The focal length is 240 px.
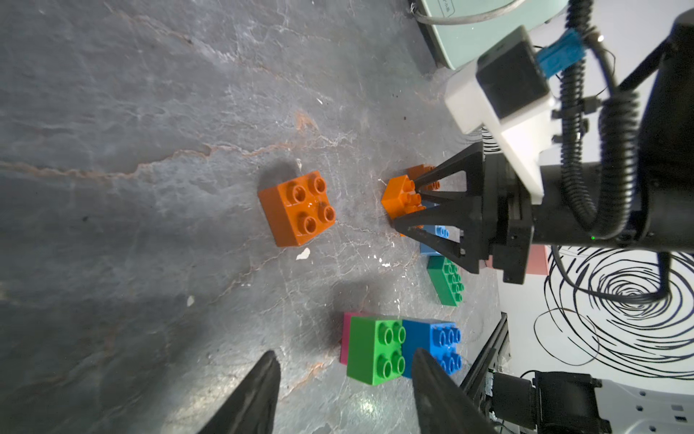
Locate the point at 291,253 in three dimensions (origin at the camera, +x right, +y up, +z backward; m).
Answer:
(-0.031, -0.019, -0.145)

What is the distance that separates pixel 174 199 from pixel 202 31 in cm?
8.0

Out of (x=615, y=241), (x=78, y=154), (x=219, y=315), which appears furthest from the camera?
(x=615, y=241)

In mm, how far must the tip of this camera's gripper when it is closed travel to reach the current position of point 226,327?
57

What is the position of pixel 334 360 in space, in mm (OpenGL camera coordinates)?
(-6, -88, -162)

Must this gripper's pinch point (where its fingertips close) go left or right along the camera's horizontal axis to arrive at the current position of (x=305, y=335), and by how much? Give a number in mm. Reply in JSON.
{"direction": "left", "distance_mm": 23}

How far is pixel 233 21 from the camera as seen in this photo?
0.429 feet

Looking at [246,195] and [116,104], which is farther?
[246,195]

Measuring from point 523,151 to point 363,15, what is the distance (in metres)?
0.194

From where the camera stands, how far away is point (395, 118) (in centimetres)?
27.0

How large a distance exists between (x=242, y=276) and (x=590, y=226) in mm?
194

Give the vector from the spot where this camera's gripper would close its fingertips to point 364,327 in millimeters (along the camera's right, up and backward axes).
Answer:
(12, -8, -46)

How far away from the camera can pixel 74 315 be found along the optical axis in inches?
3.06

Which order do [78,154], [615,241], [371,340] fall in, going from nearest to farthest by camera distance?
[78,154], [371,340], [615,241]

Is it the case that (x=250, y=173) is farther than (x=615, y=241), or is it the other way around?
(x=615, y=241)

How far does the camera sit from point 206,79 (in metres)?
0.117

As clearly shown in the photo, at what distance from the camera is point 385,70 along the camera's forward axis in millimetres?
262

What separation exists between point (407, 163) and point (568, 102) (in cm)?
15.5

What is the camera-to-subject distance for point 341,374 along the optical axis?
166 mm

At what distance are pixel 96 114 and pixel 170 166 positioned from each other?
0.086 ft

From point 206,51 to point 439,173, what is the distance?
0.194 meters

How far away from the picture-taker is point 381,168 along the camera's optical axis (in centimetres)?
23.5

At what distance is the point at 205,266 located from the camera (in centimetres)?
10.9

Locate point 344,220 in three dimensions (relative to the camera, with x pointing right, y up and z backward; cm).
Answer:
(0.1, 0.0, -18.5)

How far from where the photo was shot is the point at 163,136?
0.332ft

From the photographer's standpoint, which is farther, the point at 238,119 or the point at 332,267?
the point at 332,267

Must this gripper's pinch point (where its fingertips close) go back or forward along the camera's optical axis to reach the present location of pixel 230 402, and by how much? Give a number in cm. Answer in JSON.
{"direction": "back", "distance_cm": 2.9}
